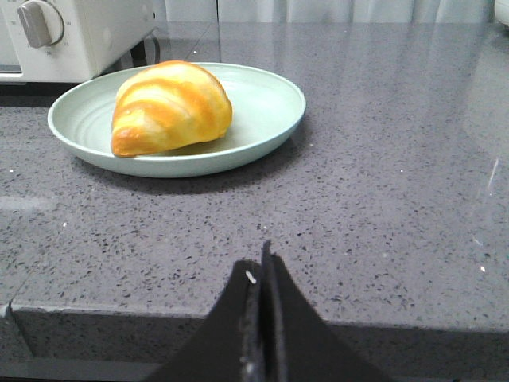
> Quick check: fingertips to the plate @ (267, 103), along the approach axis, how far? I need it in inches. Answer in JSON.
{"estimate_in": 10.1}
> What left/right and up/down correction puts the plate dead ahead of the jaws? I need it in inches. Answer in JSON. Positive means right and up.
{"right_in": 0.4, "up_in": 0.5}
